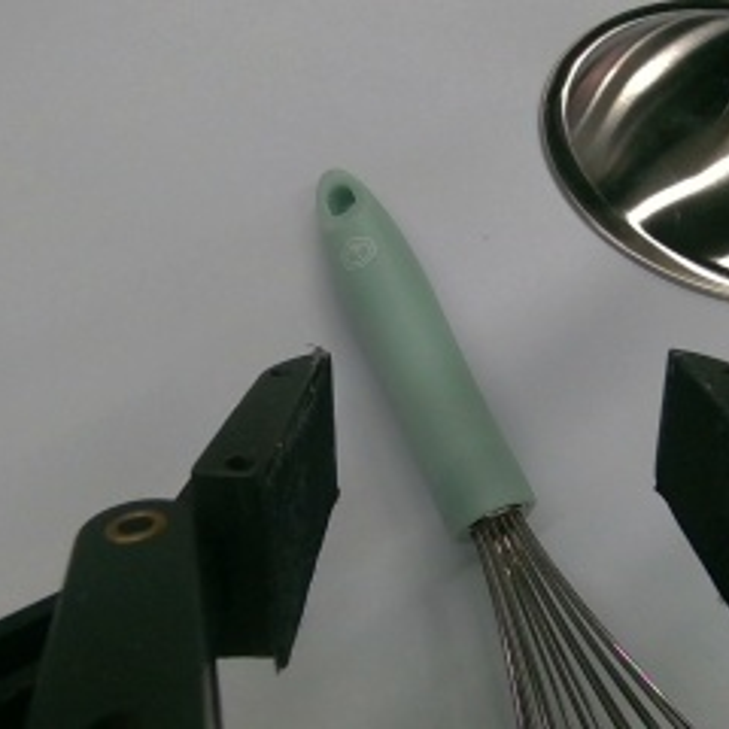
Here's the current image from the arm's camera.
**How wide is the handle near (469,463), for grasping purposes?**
2.2 cm

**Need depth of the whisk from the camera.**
15.3 cm

